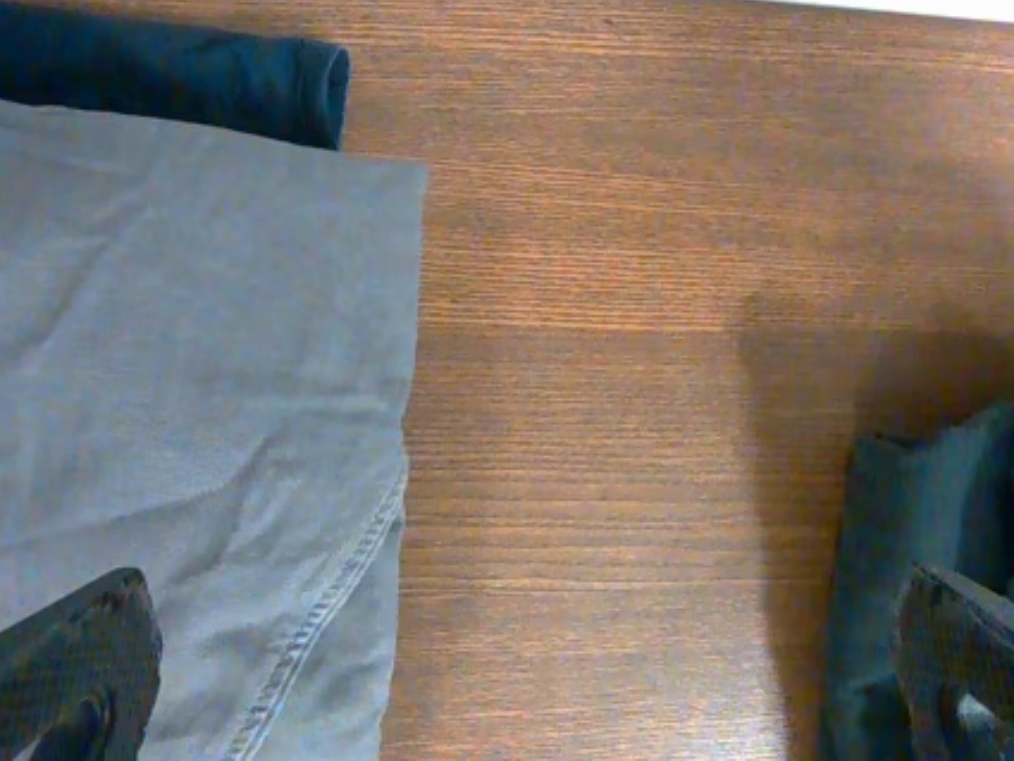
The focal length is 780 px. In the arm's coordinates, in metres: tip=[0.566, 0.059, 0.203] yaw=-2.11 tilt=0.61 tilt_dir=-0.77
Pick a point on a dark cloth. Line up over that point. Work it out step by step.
Dark cloth: pixel (34, 56)
Going straight down, the gripper lands at: (441, 492)
Error right in the picture ≈ -0.151 m
Error up in the picture ≈ 0.155 m
Picture right, in the arm's axes = (cos(yaw), sin(yaw)) = (cos(-2.11), sin(-2.11)) = (-0.513, -0.858)
Picture up, in the arm's axes = (-sin(yaw), cos(yaw)) = (0.858, -0.513)
Move = error right × picture right + error up × picture up = -0.151 × (-0.513, -0.858) + 0.155 × (0.858, -0.513) = (0.210, 0.050) m
Goal = tip + move = (0.566, 0.059) + (0.210, 0.050) = (0.776, 0.109) m
Distance to move = √(0.210² + 0.050²) = 0.216 m
Lined up before moving (within 0.02 m)? 0.216 ≥ 0.02, so no
